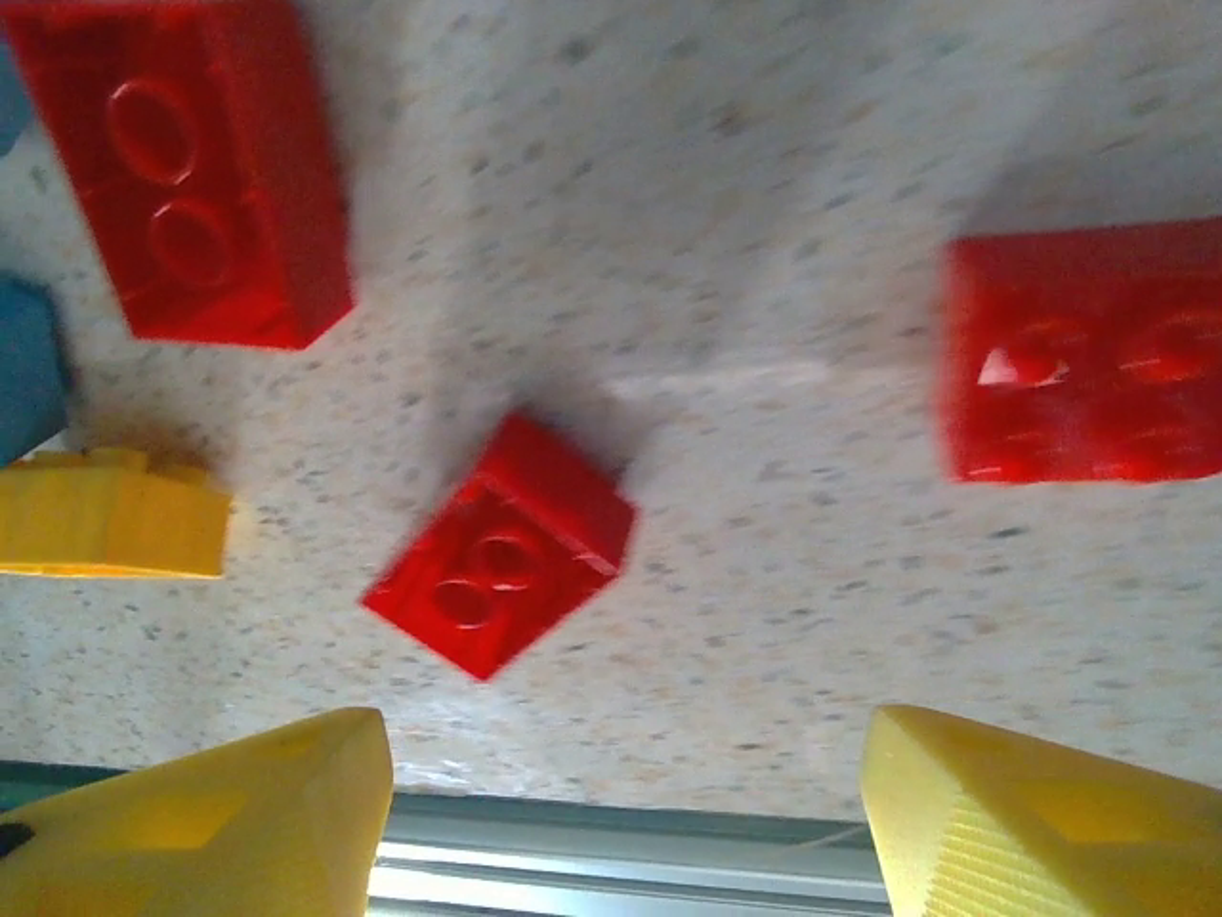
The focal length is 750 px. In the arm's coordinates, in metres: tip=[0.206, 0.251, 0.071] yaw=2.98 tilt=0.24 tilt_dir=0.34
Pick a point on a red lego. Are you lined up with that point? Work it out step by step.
Red lego: at (180, 106)
Spot straight below the gripper: (689, 473)
Offset right in the image ≈ -0.069 m
Offset up in the image ≈ 0.067 m
Image right, in the arm's axes = (cos(yaw), sin(yaw)) = (cos(2.98), sin(2.98)) = (-0.987, 0.161)
Image up, in the arm's axes = (-sin(yaw), cos(yaw)) = (-0.161, -0.987)
Move = offset right × image right + offset up × image up = -0.069 × (-0.987, 0.161) + 0.067 × (-0.161, -0.987) = (0.057, -0.077) m
Goal = tip + move = (0.206, 0.251) + (0.057, -0.077) = (0.263, 0.174) m
Length of the move = √(0.057² + (-0.077)²) = 0.096 m
Lined up (within 0.02 m)? 0.096 ≥ 0.02, so no
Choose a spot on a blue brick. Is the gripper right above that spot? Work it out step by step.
Blue brick: at (31, 358)
Spot straight below the gripper: (689, 473)
Offset right in the image ≈ -0.133 m
Offset up in the image ≈ 0.018 m
Image right, in the arm's axes = (cos(yaw), sin(yaw)) = (cos(2.98), sin(2.98)) = (-0.987, 0.161)
Image up, in the arm's axes = (-sin(yaw), cos(yaw)) = (-0.161, -0.987)
Move = offset right × image right + offset up × image up = -0.133 × (-0.987, 0.161) + 0.018 × (-0.161, -0.987) = (0.128, -0.039) m
Goal = tip + move = (0.206, 0.251) + (0.128, -0.039) = (0.334, 0.212) m
Length of the move = √(0.128² + (-0.039)²) = 0.134 m
Lined up (within 0.02 m)? 0.134 ≥ 0.02, so no
